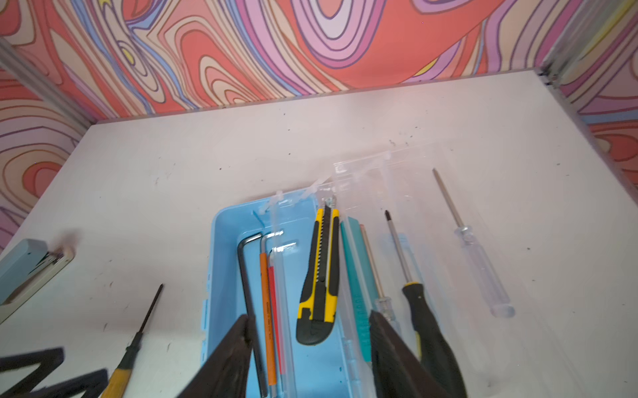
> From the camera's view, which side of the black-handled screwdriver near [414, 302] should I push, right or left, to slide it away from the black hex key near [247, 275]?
left
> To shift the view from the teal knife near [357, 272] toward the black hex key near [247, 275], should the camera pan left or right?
left
